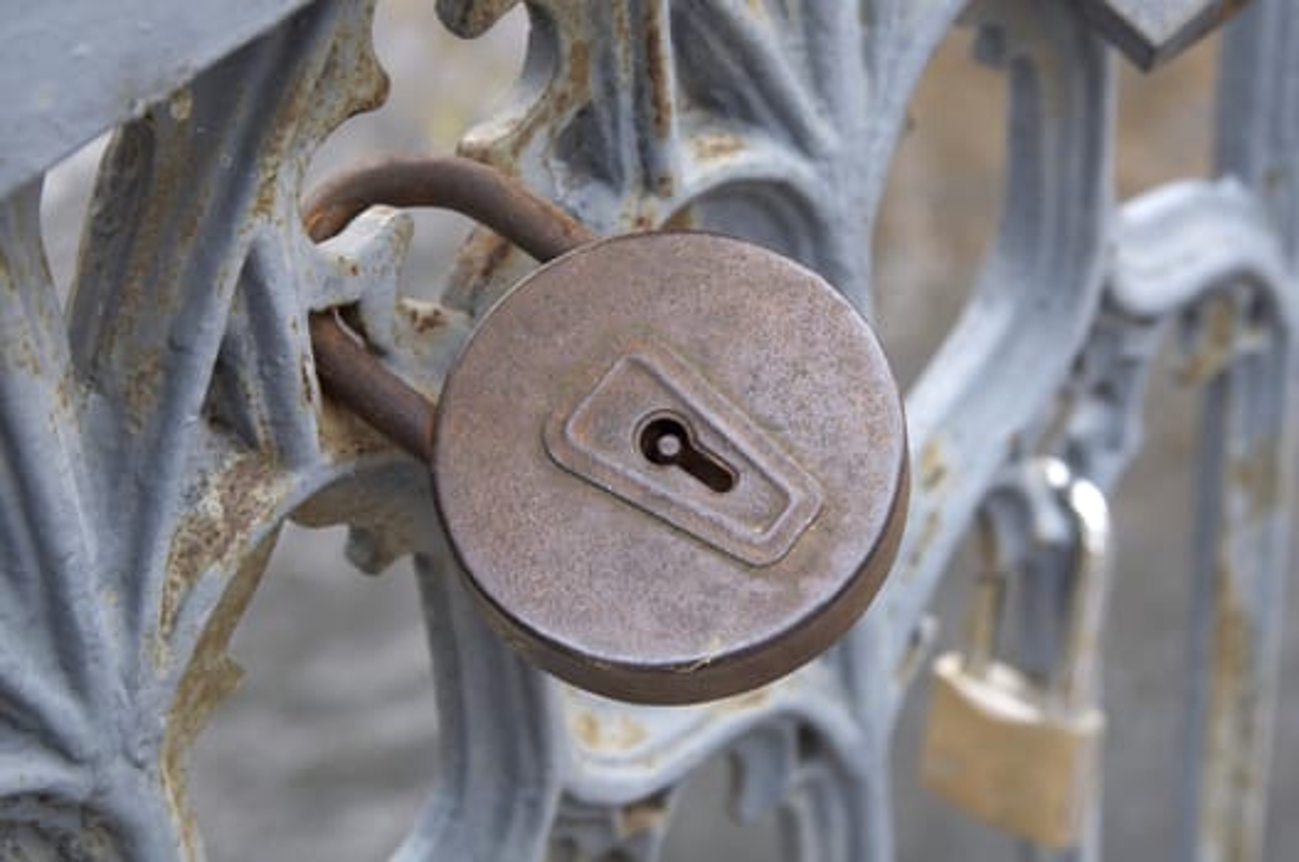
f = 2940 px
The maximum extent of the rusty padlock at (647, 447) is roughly 0.094 m.
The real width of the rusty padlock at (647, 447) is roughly 0.065 m.
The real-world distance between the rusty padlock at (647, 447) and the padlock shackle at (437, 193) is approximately 0.054 m.
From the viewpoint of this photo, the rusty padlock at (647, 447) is 0.414 m away.
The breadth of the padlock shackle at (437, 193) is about 0.041 m.
